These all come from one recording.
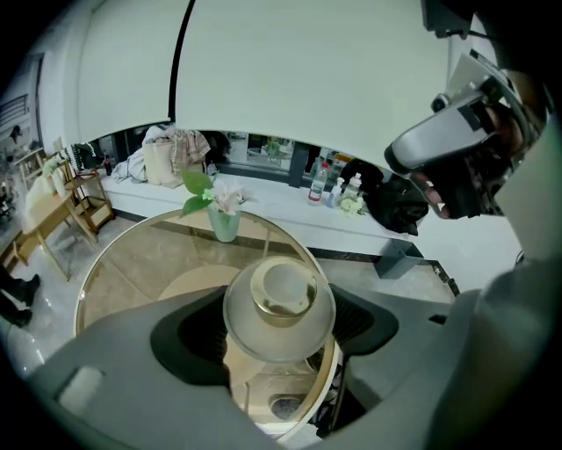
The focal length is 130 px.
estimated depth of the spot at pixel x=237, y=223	12.1 inches
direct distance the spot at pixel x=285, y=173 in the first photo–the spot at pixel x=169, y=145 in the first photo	29.3 inches
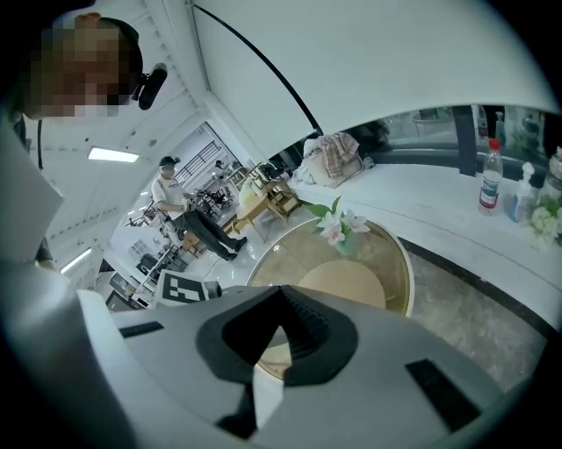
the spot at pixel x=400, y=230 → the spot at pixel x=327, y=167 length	21.6 inches
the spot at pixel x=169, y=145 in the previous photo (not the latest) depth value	20.3 inches
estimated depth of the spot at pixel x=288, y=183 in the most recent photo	70.2 inches
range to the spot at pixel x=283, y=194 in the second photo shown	96.3 inches
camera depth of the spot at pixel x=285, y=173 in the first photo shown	36.6 inches
